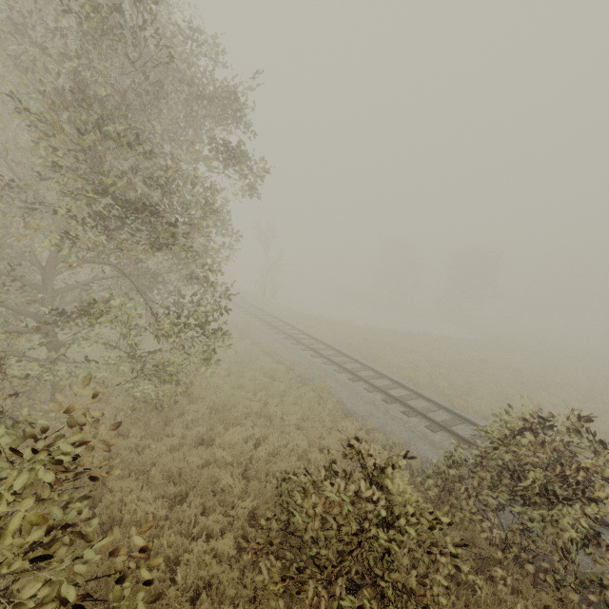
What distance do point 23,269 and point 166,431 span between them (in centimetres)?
673

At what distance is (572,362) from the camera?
28641 mm

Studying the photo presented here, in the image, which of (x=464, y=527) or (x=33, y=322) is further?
(x=33, y=322)

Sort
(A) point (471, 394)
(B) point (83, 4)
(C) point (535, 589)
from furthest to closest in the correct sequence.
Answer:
(A) point (471, 394)
(C) point (535, 589)
(B) point (83, 4)

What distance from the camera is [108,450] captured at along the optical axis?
374 cm

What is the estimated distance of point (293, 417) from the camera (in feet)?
32.2

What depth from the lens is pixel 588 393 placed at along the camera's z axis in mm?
19141

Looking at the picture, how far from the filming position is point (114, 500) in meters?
6.07

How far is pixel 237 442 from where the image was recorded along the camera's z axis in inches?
328

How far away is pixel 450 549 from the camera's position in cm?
376

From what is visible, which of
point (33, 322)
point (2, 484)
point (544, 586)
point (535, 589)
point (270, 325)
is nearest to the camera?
point (2, 484)

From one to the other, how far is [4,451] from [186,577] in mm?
3961

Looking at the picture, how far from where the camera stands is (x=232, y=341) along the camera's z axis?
16.6 m

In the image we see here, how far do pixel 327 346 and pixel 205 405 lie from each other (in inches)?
362

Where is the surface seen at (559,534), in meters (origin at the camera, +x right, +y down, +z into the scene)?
(4.08, 3.68, 4.88)

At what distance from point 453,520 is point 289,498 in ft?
7.93

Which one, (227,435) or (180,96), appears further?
(227,435)

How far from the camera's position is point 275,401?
439 inches

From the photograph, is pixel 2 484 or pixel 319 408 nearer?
pixel 2 484
